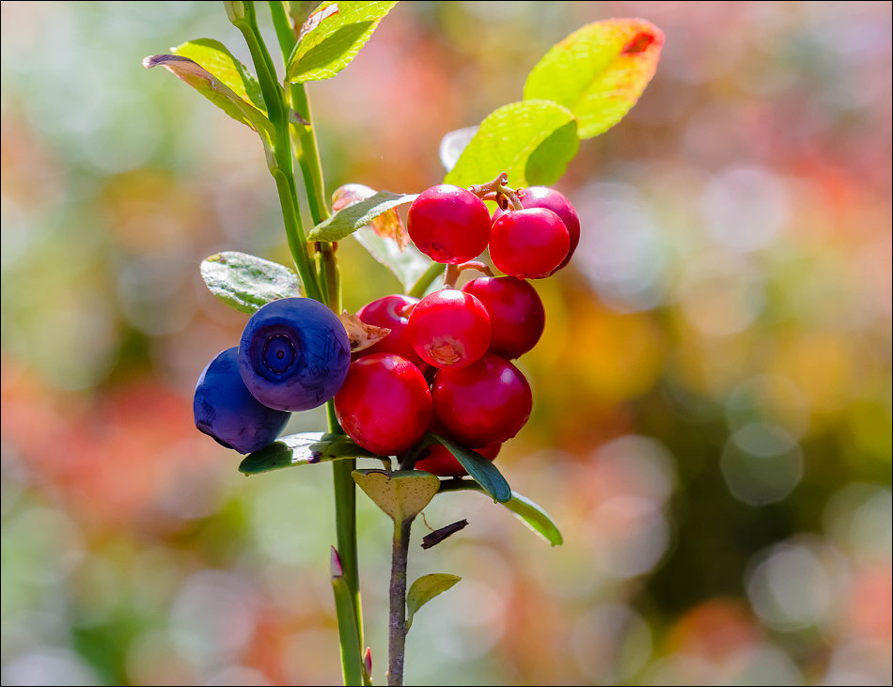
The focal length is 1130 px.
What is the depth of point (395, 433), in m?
0.081
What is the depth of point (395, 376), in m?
0.082
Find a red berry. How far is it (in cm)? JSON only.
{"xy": [383, 403], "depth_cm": 8.0}
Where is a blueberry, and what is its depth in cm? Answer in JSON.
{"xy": [294, 354], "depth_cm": 7.9}
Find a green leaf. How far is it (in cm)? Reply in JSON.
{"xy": [598, 71], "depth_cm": 9.9}
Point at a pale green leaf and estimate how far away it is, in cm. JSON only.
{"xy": [214, 92], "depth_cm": 8.2}
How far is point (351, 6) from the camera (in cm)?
8.4
